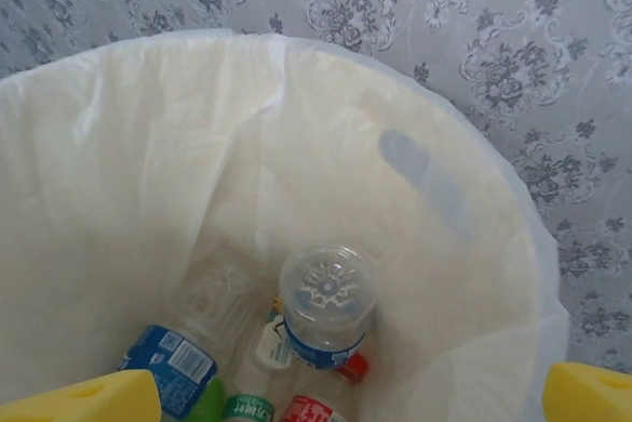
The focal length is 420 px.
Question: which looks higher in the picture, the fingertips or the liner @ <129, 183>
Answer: the liner @ <129, 183>

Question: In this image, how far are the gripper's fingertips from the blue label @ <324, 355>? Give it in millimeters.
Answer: 252 millimeters

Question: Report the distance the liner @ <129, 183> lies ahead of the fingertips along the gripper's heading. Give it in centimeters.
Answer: 19.0 centimeters

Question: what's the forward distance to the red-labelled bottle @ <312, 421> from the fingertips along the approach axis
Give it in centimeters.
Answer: 17.0 centimeters

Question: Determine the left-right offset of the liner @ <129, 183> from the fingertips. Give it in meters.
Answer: 0.141 meters left

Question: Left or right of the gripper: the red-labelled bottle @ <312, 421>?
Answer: left

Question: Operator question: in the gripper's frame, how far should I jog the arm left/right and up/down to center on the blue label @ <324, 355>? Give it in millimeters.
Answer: 17 millimeters left; 163 millimeters down

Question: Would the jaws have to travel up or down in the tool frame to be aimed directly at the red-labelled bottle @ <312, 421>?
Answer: down

